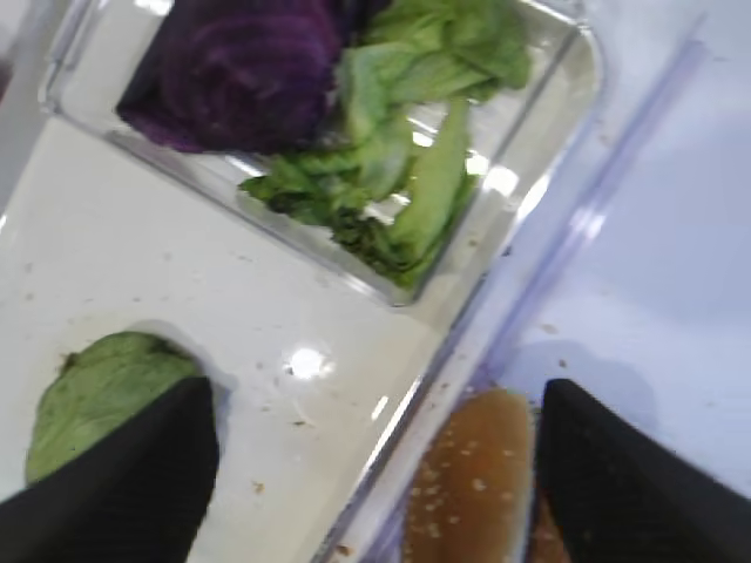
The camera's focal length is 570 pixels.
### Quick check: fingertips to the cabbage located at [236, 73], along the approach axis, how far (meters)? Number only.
0.155

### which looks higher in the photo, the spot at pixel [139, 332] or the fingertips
the spot at pixel [139, 332]

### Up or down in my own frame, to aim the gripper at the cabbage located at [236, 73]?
up

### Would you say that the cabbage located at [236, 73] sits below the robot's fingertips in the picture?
no

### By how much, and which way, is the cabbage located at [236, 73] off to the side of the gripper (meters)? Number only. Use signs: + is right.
-0.058

